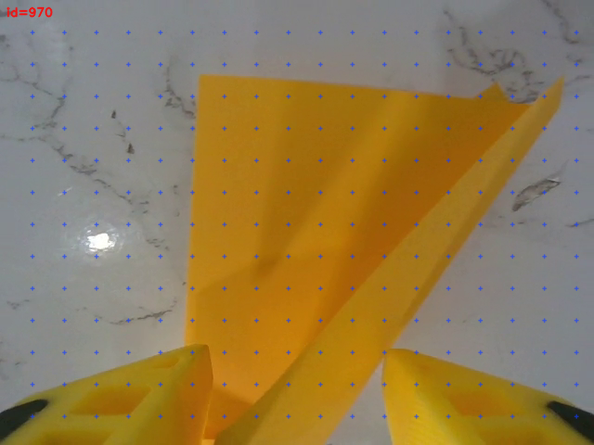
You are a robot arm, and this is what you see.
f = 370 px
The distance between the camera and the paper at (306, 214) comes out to 10.3 cm.
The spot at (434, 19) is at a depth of 9.7 cm.
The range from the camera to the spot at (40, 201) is 10.5 cm.
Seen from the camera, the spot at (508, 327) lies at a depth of 11.1 cm.
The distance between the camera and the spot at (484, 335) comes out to 11.1 cm.
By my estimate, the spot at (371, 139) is 10.0 cm from the camera.
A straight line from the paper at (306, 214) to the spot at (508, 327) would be 7.1 cm long.
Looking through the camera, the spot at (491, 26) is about 9.7 cm away.
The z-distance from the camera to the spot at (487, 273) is 10.8 cm.
